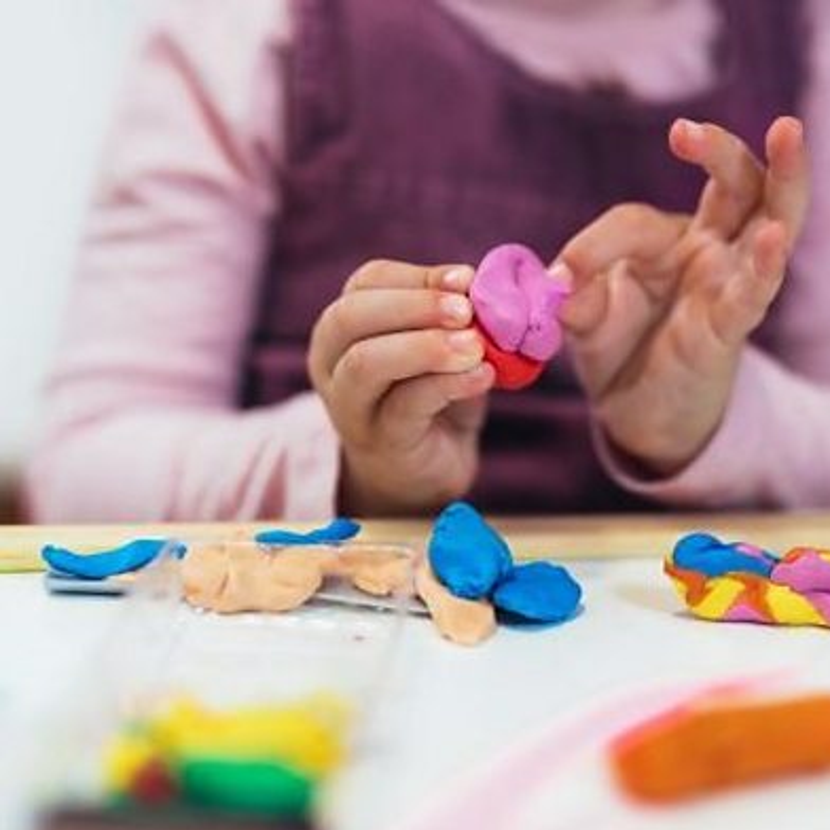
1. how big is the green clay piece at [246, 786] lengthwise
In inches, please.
1.2 in
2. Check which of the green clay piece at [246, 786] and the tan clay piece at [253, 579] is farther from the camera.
the tan clay piece
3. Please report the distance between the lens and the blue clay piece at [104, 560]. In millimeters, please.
858 mm
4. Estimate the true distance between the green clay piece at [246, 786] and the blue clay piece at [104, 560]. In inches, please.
9.8 in
